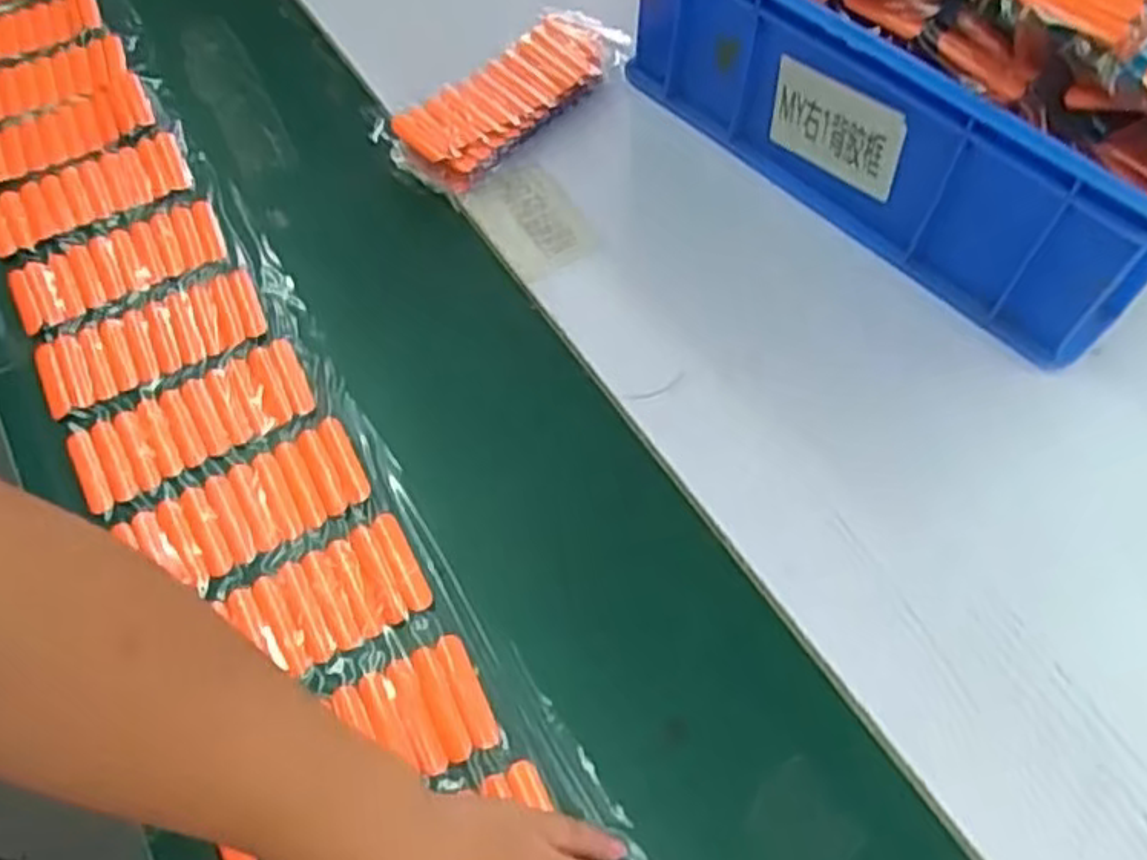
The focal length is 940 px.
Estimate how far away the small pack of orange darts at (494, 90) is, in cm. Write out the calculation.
Edge pixels: (412, 169), (601, 21)
Physical size ≈ 18.6 cm
Size in the image = sqrt((601 - 412)^2 + (169 - 21)^2) = 240 px
Depth = focal length * physical size / size in the image = 940 * 18.6 / 240 = 72.8 cm
